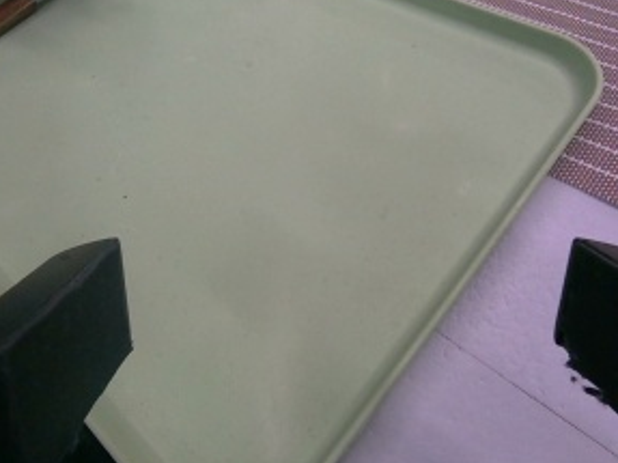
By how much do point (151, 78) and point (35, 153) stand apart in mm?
78

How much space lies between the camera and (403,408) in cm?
16.8

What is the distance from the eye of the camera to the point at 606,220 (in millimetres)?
193

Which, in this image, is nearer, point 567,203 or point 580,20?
point 567,203

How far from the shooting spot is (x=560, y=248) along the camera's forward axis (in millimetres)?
190

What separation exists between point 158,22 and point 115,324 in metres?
0.270

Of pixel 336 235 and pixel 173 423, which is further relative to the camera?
pixel 336 235

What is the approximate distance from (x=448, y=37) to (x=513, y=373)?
0.577 feet

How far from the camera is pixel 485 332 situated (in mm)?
177

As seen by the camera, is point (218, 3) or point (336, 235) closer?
point (336, 235)

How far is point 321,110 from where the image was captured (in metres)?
0.240

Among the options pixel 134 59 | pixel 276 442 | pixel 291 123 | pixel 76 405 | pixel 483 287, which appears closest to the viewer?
pixel 76 405

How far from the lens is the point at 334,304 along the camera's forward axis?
188 millimetres

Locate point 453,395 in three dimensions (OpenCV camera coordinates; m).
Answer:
(0.051, 0.058, 0.168)

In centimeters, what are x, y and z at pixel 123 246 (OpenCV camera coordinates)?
(-8.6, 0.7, 21.6)

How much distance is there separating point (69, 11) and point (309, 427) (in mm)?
318

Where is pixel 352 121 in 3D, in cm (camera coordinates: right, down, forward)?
(2.1, -5.5, 23.4)

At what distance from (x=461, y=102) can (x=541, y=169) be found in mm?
56

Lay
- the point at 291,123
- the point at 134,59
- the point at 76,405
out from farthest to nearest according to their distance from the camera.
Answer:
1. the point at 134,59
2. the point at 291,123
3. the point at 76,405

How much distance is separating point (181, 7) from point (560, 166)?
0.247 m

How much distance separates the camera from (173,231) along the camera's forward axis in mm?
216

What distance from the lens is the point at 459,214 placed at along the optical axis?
201mm

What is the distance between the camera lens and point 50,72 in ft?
0.947
